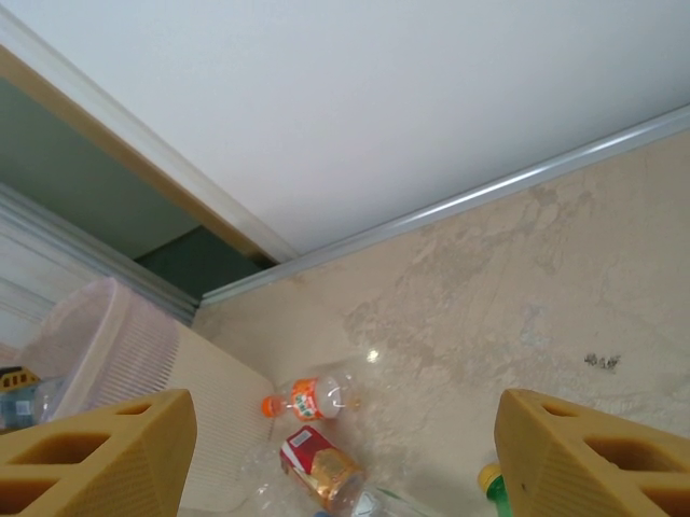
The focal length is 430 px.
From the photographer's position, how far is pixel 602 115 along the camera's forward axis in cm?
60.1

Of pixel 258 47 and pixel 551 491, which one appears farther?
pixel 258 47

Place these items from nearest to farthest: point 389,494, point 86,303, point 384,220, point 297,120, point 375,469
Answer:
point 389,494 < point 375,469 < point 86,303 < point 297,120 < point 384,220

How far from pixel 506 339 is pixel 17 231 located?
33.87 inches

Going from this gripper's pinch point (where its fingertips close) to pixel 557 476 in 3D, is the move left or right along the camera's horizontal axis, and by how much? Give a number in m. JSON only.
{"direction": "right", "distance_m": 0.034}

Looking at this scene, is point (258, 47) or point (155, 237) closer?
point (258, 47)

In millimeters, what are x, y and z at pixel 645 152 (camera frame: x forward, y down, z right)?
(521, -128, 375)

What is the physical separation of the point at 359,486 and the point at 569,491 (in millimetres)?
482

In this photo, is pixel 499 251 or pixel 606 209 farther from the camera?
pixel 499 251

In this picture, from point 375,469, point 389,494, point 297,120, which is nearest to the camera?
point 389,494

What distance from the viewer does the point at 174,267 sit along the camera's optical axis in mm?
3281

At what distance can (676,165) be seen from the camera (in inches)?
19.24

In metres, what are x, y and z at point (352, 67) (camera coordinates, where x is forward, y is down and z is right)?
(0.592, -0.264, 0.013)

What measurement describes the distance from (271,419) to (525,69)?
2.002 ft

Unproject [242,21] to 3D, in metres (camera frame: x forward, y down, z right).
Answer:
(0.559, -0.311, -0.133)

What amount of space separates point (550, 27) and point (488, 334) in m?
0.386

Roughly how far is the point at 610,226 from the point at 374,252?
13.77 inches

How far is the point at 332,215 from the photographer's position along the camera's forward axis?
84.7cm

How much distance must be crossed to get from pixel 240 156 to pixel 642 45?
0.603m

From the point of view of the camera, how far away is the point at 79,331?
2.078 ft

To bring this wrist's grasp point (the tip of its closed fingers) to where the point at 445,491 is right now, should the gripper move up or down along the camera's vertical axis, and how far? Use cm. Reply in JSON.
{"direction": "down", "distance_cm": 21.5}

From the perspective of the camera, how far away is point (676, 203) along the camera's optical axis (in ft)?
1.525

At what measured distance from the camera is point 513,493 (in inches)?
3.36

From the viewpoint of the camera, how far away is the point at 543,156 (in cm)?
66.9

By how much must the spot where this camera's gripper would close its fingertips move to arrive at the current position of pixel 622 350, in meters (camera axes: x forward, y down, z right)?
(0.324, 0.060, 0.277)

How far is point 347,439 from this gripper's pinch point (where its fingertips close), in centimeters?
50.3

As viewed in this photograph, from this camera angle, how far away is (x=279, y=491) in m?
0.528
